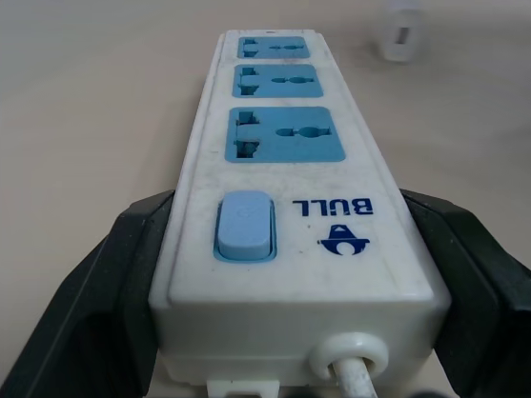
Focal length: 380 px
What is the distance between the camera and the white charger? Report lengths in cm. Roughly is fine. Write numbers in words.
twenty-six centimetres
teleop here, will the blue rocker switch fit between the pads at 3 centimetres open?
yes
